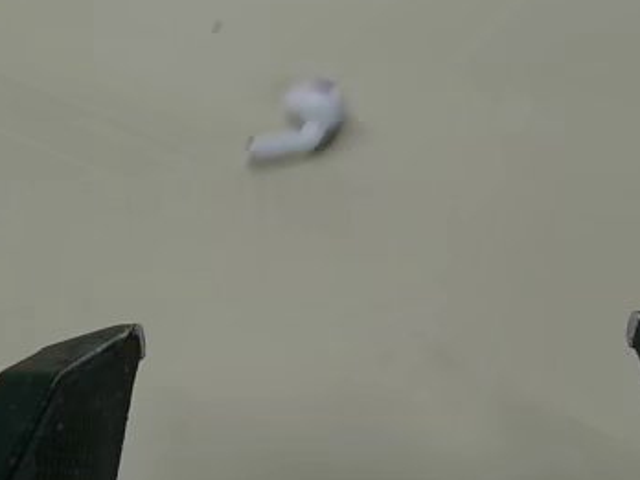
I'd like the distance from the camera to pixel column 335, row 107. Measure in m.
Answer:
0.211 metres from the camera.
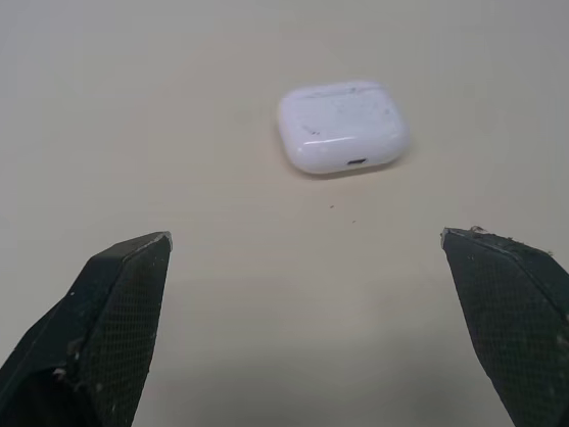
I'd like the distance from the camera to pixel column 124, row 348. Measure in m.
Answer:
0.069 metres from the camera.
